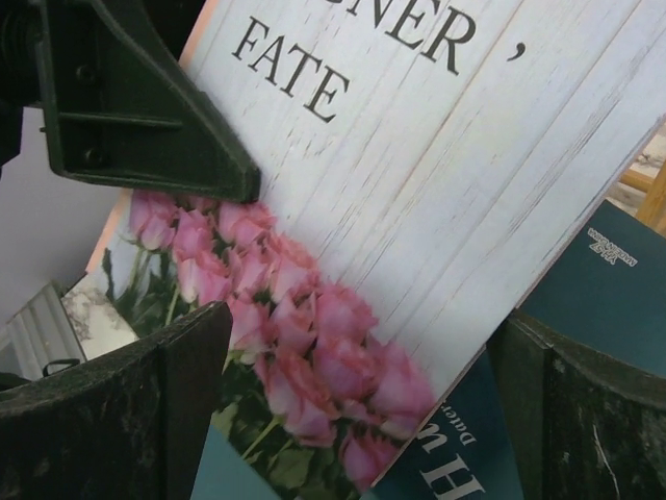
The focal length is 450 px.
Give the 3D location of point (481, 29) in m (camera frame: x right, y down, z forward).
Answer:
(0.041, -0.061, 0.121)

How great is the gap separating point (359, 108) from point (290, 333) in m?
0.078

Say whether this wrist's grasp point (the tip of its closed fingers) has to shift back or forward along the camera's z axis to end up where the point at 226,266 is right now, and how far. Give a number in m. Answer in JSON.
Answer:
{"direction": "forward", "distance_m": 0.022}

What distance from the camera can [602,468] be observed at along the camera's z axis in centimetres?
7.1

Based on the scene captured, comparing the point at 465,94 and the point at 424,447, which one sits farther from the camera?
the point at 424,447

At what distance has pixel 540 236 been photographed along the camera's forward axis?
0.377 feet

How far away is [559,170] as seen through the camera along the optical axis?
0.112 meters

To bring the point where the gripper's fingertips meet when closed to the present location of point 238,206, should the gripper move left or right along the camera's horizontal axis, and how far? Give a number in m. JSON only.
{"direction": "left", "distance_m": 0.041}

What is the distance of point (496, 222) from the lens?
12.1cm

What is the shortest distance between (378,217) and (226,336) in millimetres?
62

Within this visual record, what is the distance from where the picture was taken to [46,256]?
734 mm

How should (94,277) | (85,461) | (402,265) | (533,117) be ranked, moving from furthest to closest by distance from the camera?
(94,277)
(402,265)
(533,117)
(85,461)

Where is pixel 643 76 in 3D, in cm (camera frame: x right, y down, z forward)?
(7.4, -4.1, 10.0)

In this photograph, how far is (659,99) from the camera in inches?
3.89

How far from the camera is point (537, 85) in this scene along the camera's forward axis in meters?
0.114

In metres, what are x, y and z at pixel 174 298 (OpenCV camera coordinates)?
(-0.062, 0.019, 0.185)

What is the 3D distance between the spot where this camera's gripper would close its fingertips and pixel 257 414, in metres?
0.054

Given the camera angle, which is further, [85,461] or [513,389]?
[513,389]

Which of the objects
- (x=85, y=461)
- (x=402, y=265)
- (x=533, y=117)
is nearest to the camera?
(x=85, y=461)

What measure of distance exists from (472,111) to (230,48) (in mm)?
93

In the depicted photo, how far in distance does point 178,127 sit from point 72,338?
62.9 cm

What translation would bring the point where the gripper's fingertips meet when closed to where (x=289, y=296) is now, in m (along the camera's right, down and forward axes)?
(-0.022, -0.003, 0.008)

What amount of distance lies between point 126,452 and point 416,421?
3.15 inches

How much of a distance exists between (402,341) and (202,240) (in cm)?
8.7

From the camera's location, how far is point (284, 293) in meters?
0.158

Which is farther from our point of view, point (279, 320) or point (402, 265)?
point (279, 320)

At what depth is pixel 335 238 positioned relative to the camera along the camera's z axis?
5.85 inches
